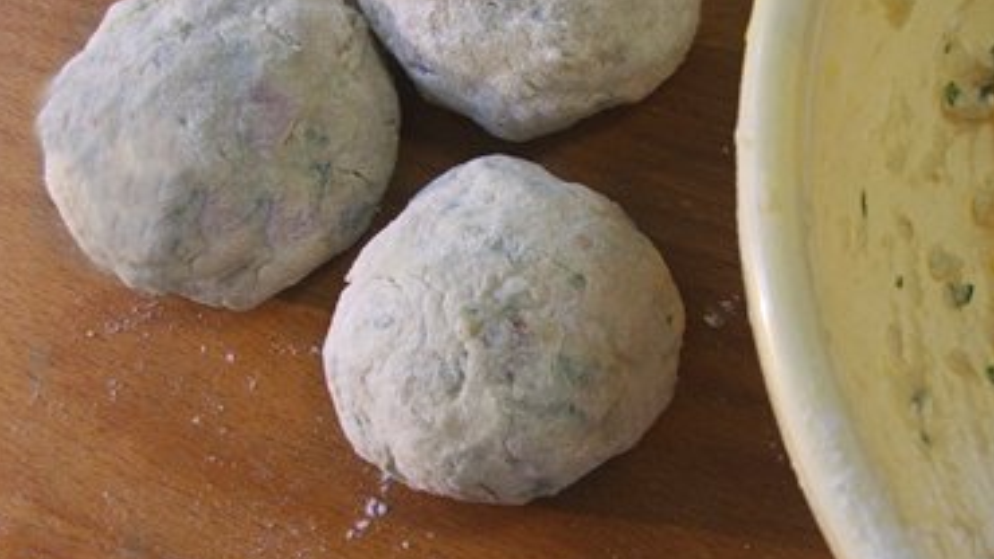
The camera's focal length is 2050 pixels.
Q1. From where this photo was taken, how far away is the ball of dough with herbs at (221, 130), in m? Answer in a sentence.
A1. I'd estimate 0.423 meters.

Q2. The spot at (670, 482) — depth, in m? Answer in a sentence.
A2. It's about 0.435 meters away.

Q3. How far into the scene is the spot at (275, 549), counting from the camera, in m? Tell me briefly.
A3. About 0.437 meters from the camera.

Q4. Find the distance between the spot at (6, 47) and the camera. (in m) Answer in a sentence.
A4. It's roughly 0.466 meters from the lens.

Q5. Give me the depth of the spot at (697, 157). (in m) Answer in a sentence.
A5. I'd say 0.446 meters.

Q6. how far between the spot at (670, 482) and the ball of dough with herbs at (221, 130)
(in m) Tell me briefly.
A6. 0.120 meters or so.

